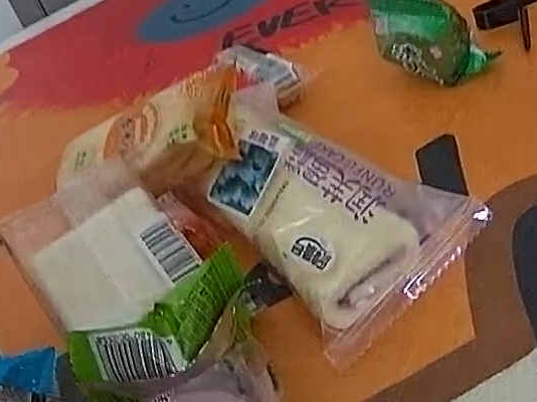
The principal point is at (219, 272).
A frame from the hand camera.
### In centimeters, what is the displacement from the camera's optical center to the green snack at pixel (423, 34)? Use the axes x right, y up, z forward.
(8.0, 8.2, 28.8)

